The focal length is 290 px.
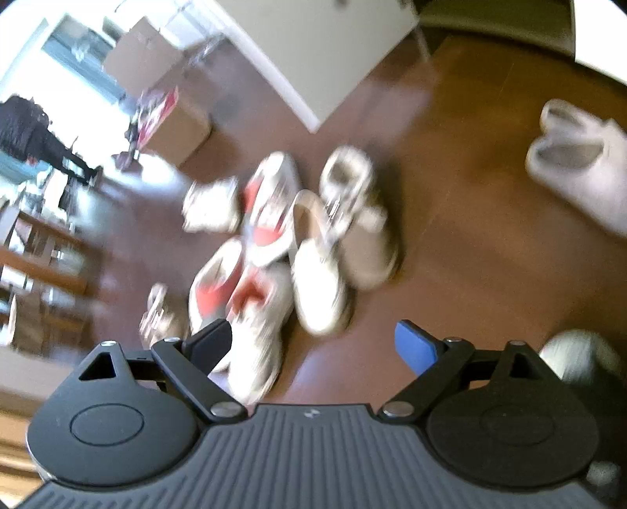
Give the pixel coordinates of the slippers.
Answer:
(576, 156)

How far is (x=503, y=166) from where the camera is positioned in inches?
16.32

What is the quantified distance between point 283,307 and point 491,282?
1.093 feet

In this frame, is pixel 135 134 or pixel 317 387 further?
pixel 135 134

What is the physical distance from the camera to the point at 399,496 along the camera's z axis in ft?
0.115

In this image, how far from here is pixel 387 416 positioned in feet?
0.191

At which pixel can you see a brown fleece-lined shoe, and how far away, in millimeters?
(364, 234), 441 millimeters

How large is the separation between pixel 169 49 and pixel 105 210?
71.23 inches

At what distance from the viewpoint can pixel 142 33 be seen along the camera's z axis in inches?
70.56

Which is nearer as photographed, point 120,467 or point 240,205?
point 120,467

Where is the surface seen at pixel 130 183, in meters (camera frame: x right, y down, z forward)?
(-0.973, -0.379, 1.320)

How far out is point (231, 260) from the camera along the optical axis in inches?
23.38

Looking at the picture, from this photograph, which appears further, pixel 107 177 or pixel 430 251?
pixel 107 177

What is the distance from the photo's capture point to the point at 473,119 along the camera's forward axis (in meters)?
0.473

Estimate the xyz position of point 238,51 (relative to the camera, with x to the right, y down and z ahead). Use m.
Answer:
(-0.407, -1.101, 1.277)

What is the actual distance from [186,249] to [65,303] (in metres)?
1.498

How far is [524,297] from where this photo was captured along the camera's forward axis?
0.338 meters

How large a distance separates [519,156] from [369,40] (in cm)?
35.1

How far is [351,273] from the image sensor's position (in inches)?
17.88
